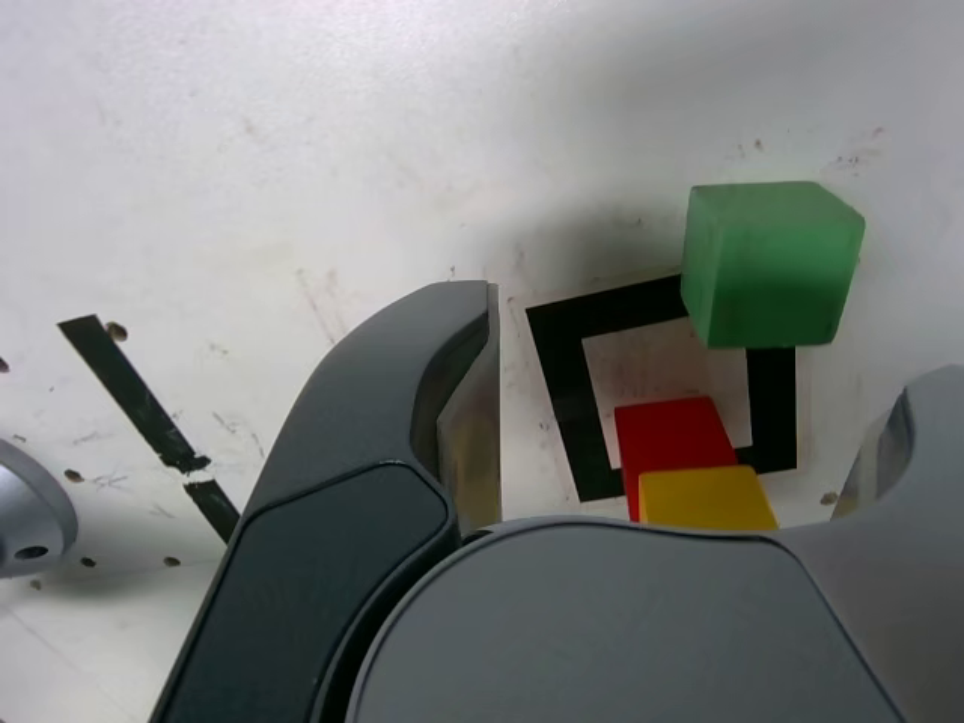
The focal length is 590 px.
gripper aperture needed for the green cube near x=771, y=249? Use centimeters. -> 4.9 centimeters
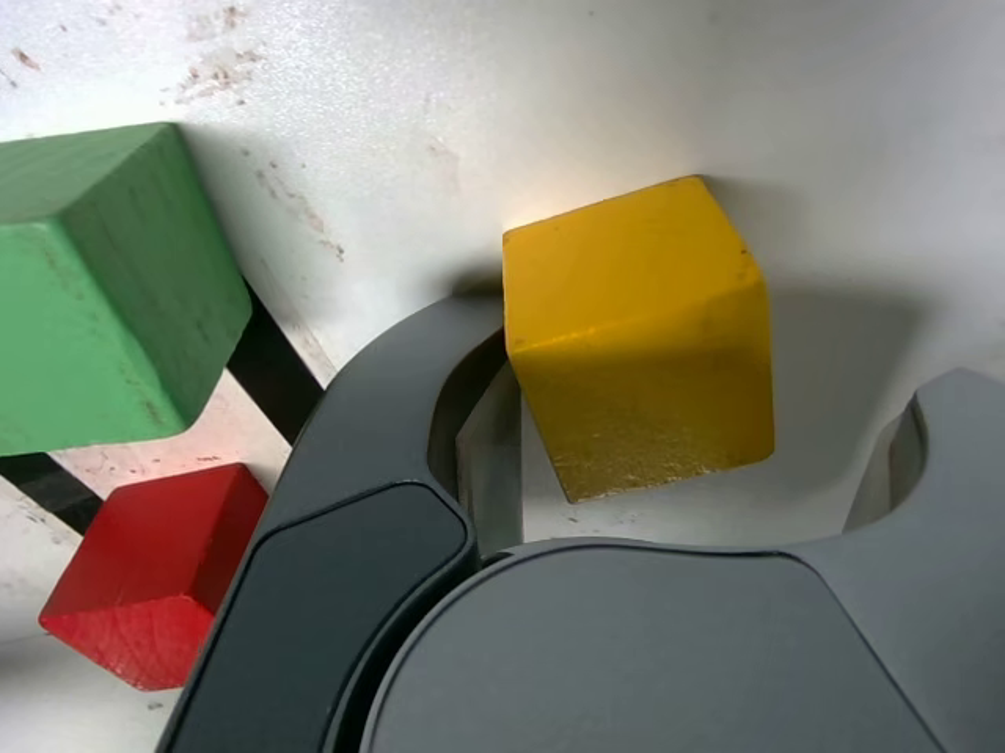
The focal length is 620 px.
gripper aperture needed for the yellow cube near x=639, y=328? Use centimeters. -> 3.7 centimeters
